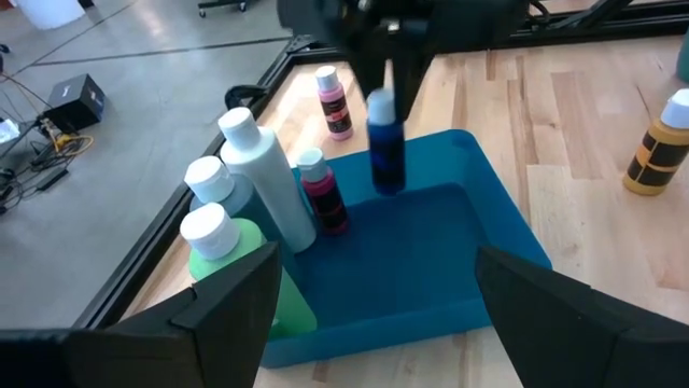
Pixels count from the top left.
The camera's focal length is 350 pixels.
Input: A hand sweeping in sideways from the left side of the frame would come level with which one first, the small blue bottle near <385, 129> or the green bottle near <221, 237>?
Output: The green bottle.
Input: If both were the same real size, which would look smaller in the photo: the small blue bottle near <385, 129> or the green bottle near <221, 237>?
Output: The small blue bottle.
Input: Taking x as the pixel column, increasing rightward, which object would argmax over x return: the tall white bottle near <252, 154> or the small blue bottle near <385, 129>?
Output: The small blue bottle.
